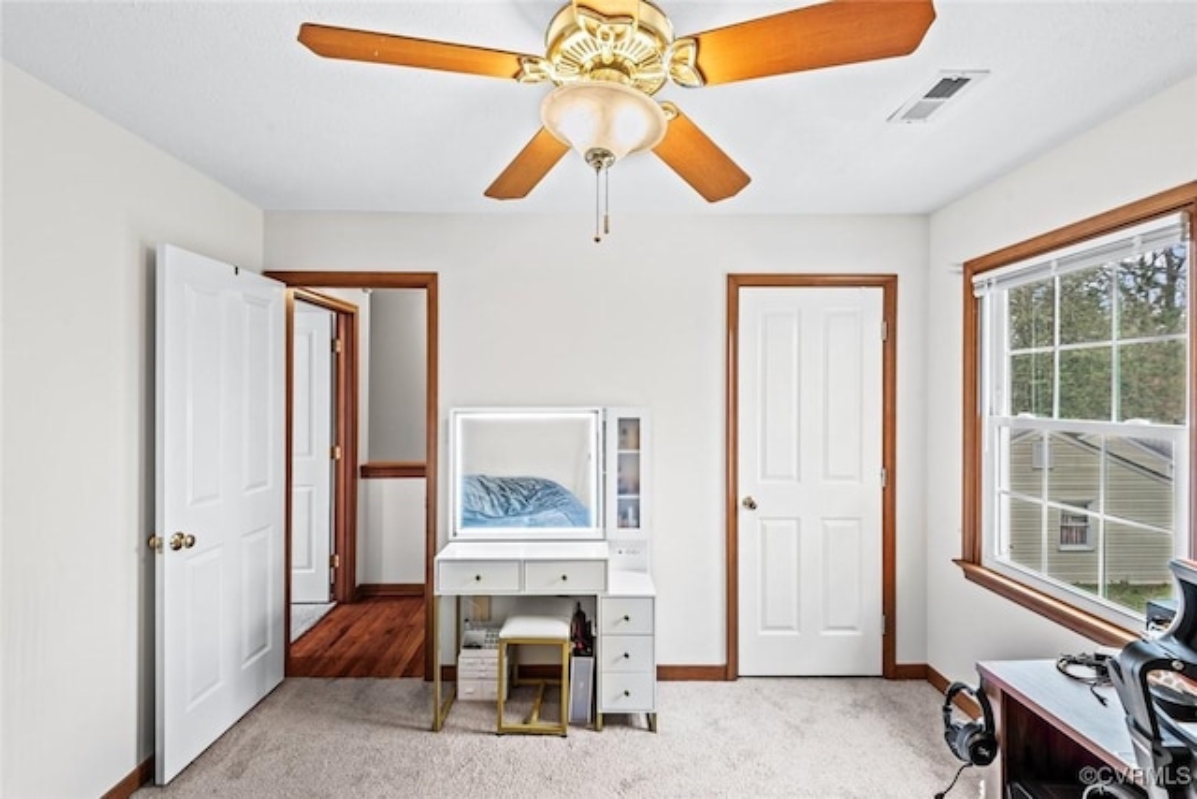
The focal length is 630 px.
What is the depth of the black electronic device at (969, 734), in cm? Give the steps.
Edges: (961, 681), (973, 766)
True size ≈ 26.8 cm
Size in pixels = √((973 - 961)² + (766 - 681)²) = 86 px
Depth = focal length · true size / size in pixels = 630 · 26.8 / 86 = 196.3 cm
